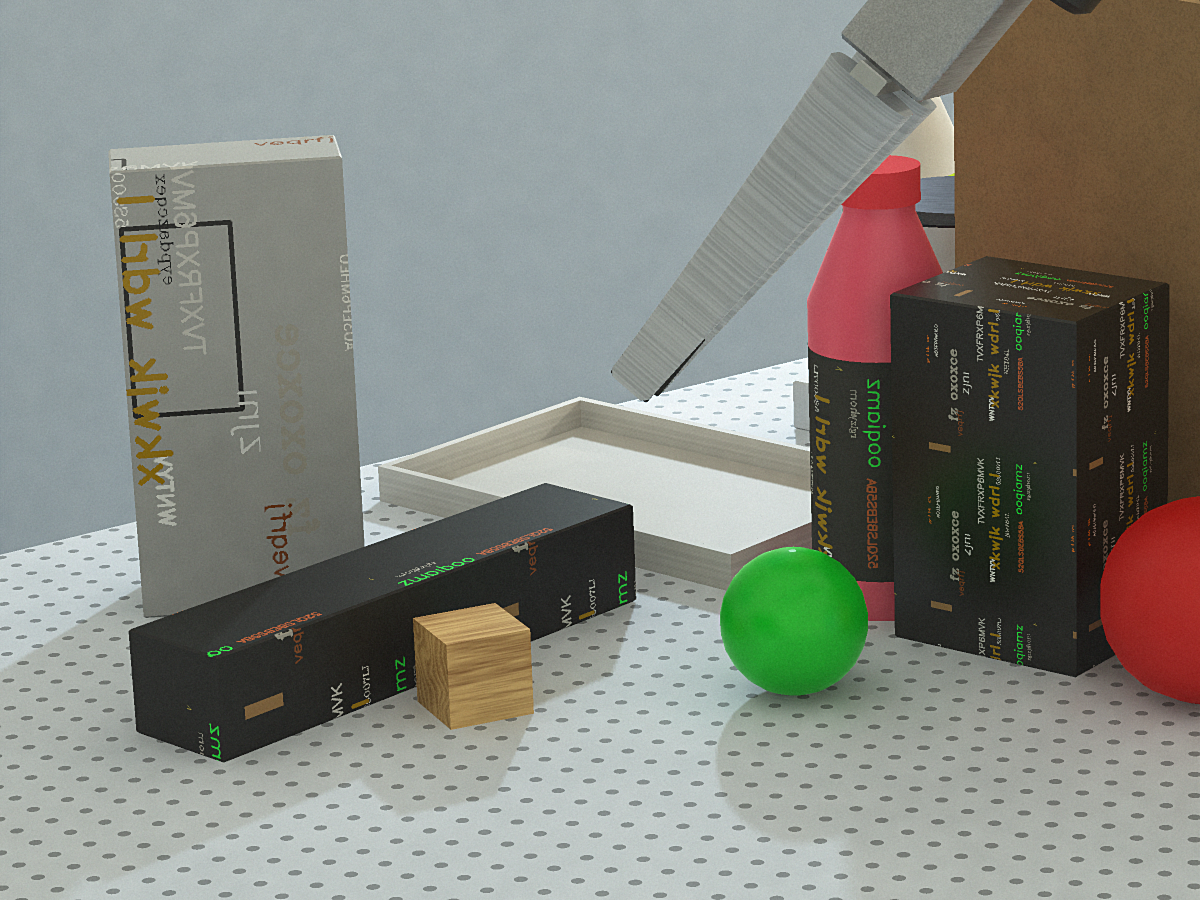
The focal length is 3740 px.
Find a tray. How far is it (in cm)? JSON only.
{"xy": [636, 460], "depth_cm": 154.6}
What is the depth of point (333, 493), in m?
1.386
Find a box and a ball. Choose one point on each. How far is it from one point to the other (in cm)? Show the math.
Box: at (365, 614), depth ≈ 128.5 cm
Ball: at (794, 621), depth ≈ 126.1 cm
Offset across the image ≈ 14.6 cm
Depth offset = 128.5 - 126.1 = 2.4 cm
Straight-line distance = √(offset across the image² + depth offset²) = √(14.6² + 2.4²) = 14.8 cm
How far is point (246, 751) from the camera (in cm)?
125.5
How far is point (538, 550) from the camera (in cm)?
134.4
